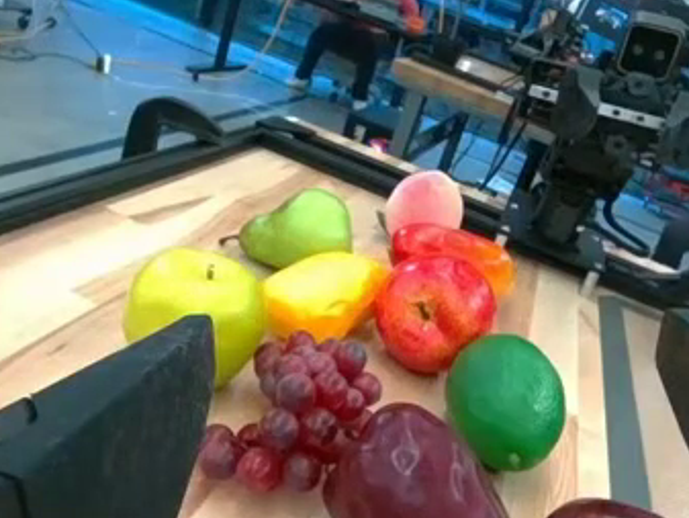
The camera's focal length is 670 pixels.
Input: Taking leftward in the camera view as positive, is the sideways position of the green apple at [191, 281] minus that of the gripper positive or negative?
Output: Positive
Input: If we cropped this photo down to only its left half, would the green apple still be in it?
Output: Yes
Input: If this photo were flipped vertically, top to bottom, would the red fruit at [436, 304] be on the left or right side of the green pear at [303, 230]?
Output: Right
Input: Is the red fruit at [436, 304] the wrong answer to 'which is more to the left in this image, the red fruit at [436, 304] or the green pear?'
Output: Yes
